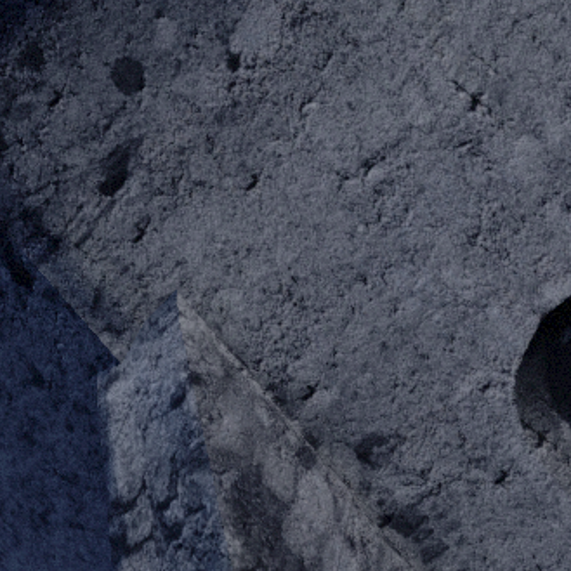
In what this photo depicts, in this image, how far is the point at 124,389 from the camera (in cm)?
251

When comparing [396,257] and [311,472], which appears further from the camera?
[396,257]

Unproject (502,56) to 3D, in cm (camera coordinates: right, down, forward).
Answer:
(93, -97, 253)

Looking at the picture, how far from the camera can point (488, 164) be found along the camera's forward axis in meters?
2.54

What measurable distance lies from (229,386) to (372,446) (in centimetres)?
77

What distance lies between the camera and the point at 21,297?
281 cm

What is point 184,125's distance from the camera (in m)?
2.57

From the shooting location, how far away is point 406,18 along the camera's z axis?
254cm

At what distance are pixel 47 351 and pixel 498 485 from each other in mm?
2385

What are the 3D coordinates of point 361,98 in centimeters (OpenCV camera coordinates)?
(33, -81, 255)

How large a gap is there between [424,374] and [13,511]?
3.92 meters

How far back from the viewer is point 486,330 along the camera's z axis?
2555 millimetres

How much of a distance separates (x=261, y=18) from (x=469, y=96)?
38.3 inches

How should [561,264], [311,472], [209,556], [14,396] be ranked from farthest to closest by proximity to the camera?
[14,396] → [561,264] → [311,472] → [209,556]

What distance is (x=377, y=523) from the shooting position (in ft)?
8.49

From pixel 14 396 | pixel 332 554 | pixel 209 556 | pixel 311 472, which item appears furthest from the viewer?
pixel 14 396

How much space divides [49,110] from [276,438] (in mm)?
1812

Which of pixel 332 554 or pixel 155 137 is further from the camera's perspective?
pixel 155 137

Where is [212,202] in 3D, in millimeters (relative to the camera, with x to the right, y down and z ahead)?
(-339, -370, 2579)

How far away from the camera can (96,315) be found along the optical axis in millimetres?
2607

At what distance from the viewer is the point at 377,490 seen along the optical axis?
8.48 ft

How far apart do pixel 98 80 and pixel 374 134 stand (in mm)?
1269

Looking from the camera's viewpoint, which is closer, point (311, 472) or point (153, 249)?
point (311, 472)
